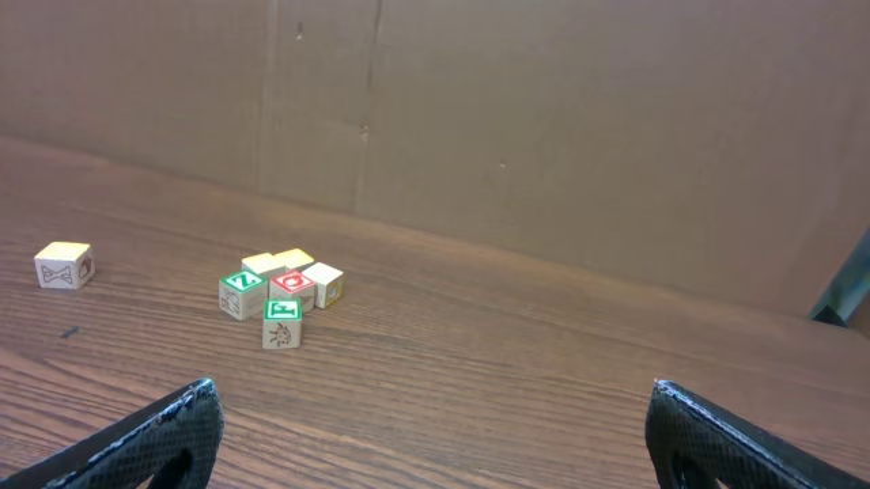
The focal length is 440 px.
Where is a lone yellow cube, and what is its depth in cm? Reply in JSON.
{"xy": [64, 265], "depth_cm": 37.6}
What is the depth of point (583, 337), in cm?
47.2
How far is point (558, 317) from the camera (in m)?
0.499
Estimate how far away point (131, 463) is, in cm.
6.8
